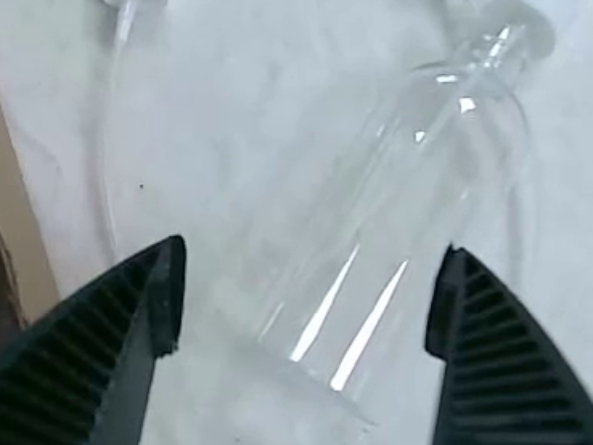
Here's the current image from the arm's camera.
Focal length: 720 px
> Please tell me the depth of the surface at (320,230) as seen from the camera. Report lengths in cm.
About 23.2 centimetres.
> Give me the depth of the surface at (5,89). Report lengths in cm.
That's 24.2 centimetres.
> For this image, determine the depth of the surface at (386,143). Report lengths in cm.
That's 23.9 centimetres.
> please estimate depth for the surface at (315,18)
Report lengths in cm.
24.9 centimetres or so.
